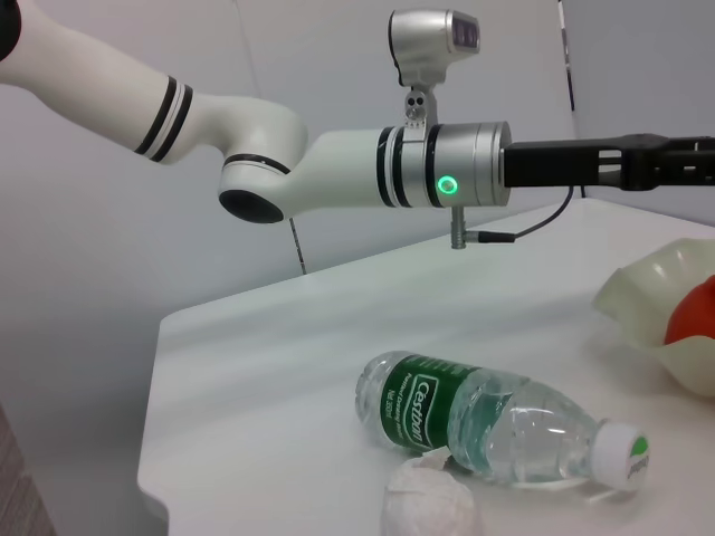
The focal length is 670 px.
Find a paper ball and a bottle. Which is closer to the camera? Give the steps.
Paper ball: pixel (427, 504), depth ≈ 32.4 cm
Bottle: pixel (492, 419), depth ≈ 37.1 cm
Comparison: 32.4 < 37.1
Closer: paper ball
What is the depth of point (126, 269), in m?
0.823
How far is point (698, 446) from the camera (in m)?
0.388
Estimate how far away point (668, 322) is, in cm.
46.1
